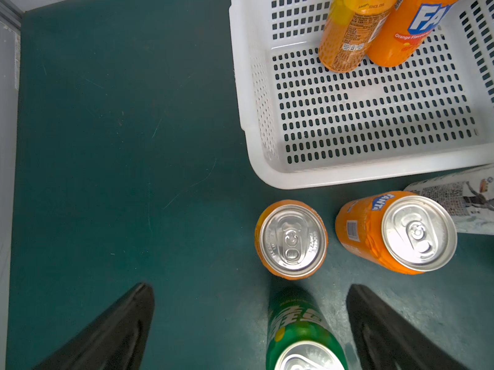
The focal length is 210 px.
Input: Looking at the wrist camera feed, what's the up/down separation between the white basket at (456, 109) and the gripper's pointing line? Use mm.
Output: 41mm up.
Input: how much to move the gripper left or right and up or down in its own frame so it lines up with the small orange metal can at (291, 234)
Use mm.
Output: 34mm right, 28mm down.
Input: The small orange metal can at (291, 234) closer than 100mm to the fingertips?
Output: Yes.
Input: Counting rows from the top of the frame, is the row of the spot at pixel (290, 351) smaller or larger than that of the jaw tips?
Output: Larger.
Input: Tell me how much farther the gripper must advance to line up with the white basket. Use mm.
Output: About 224mm.
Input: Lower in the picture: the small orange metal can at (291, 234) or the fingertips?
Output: The fingertips.
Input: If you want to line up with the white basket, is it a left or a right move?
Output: Right.
